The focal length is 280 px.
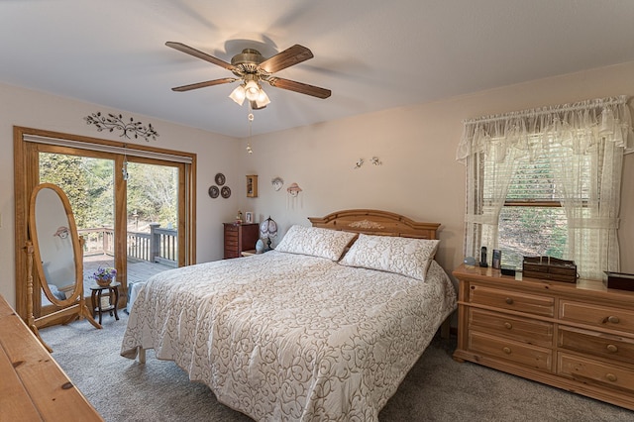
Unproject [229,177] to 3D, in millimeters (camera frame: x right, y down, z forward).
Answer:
(-1439, -545, 4660)

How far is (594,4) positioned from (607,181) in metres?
1.32

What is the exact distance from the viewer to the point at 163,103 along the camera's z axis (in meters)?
3.12

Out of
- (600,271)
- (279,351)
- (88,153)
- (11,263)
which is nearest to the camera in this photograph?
(279,351)

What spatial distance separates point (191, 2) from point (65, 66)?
155 cm

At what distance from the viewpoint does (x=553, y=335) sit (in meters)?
2.06

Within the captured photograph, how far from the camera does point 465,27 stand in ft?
5.68

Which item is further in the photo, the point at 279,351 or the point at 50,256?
the point at 50,256

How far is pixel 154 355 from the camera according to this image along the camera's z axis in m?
2.52

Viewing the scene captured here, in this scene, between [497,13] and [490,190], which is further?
[490,190]

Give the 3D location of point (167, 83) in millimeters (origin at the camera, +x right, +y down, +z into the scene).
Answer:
(-1361, -1162, 2592)

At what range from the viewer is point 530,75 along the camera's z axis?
239 cm

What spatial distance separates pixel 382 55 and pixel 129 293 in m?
3.90

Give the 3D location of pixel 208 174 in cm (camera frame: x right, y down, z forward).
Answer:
(-167, -56, 436)

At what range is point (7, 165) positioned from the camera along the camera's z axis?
2.71 m

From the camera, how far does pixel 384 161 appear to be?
3.33m

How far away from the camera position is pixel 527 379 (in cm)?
215

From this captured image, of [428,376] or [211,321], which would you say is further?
[428,376]

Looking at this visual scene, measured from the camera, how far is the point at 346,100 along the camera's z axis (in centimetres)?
301

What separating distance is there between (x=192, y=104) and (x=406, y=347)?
3.13 m

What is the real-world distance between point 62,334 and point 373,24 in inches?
154

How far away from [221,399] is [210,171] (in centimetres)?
342

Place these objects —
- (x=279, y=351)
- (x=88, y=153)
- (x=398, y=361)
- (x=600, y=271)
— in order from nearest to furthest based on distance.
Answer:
(x=279, y=351), (x=398, y=361), (x=600, y=271), (x=88, y=153)
